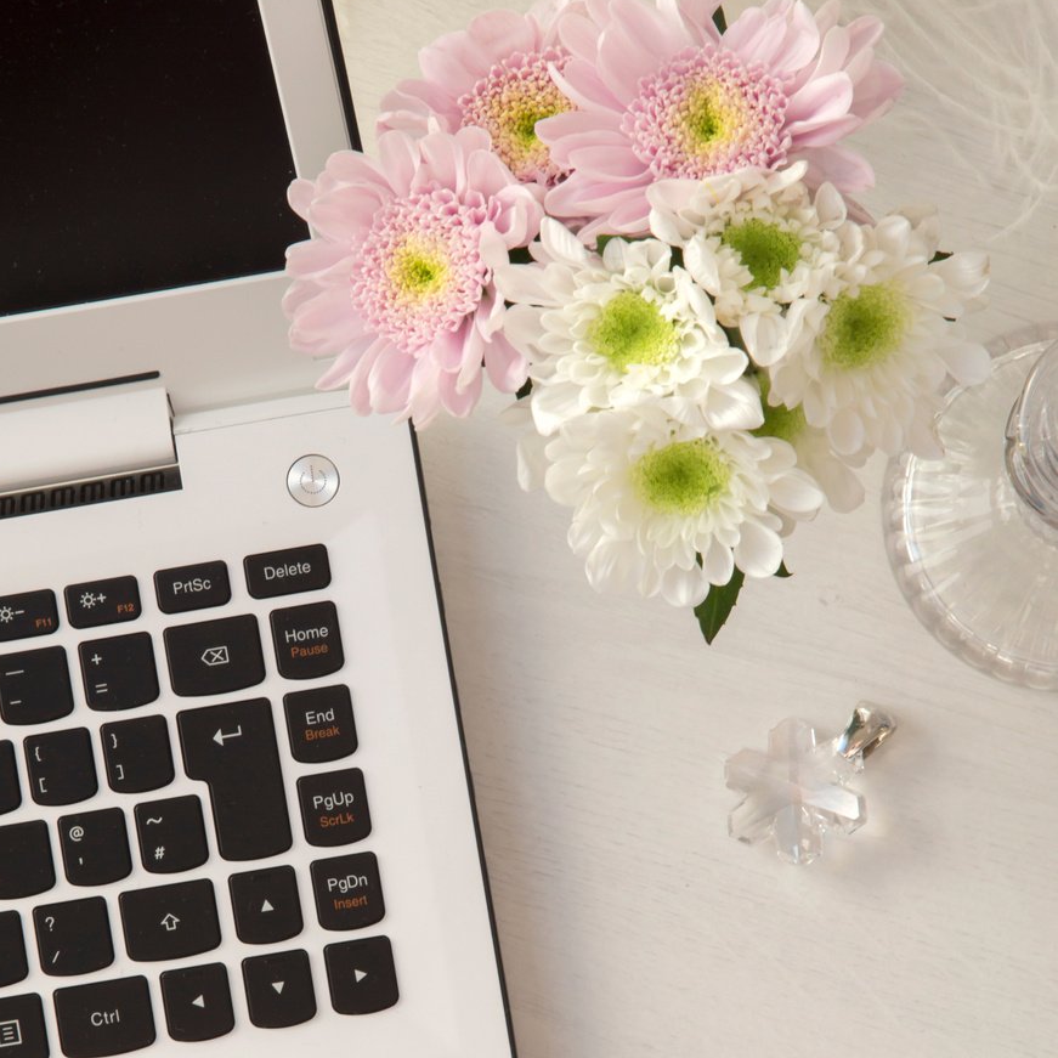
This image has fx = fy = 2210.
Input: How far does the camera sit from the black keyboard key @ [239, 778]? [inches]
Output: 19.4 inches.
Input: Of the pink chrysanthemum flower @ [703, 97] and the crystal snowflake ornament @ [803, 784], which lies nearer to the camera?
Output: The pink chrysanthemum flower.
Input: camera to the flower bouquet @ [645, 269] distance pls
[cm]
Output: 38.6 centimeters.
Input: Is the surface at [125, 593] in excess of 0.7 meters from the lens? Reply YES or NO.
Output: NO.
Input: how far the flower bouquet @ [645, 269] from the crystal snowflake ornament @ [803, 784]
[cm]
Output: 17.0 centimeters.
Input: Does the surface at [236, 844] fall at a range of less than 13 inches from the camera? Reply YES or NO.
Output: NO.
